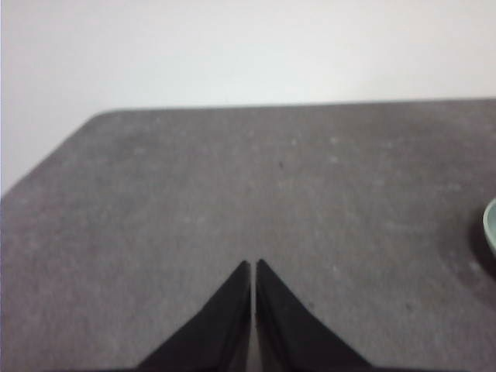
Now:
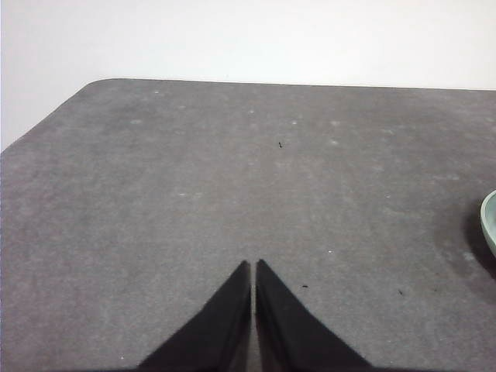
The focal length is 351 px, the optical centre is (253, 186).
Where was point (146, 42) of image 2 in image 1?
[146, 73]
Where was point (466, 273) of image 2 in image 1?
[472, 283]
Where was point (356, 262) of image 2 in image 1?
[362, 277]
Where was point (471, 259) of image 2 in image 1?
[477, 268]
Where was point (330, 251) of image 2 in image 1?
[335, 268]
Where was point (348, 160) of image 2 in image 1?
[348, 176]
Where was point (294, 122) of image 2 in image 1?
[294, 142]
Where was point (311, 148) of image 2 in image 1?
[312, 166]
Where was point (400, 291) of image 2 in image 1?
[407, 305]
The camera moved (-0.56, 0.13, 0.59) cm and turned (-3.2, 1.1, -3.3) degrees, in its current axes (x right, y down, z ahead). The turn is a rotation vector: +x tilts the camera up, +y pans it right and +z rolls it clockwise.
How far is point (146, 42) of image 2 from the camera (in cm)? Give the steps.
In image 1: (146, 73)
Lens distortion: small
With the camera's turn undone = (146, 73) rotated by (3.2, -1.1, 3.3) degrees = (144, 44)
Disparity in x = 144 - 146 = -2 px, too small to triangulate
Depth ≈ 64.1 cm
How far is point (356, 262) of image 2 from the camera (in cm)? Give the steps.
In image 1: (362, 277)
Lens distortion: small
With the camera's turn undone = (362, 277) rotated by (3.2, -1.1, 3.3) degrees = (349, 262)
Disparity in x = 349 - 356 = -7 px, too small to triangulate
Depth ≈ 29.3 cm
